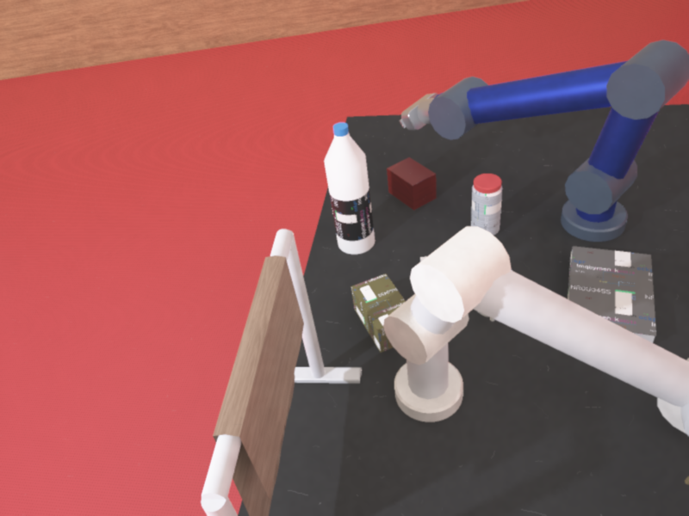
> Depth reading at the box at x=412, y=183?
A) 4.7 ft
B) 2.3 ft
A
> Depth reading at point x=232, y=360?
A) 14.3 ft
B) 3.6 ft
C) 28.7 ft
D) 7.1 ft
D
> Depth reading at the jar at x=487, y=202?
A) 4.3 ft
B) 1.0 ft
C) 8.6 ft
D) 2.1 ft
A
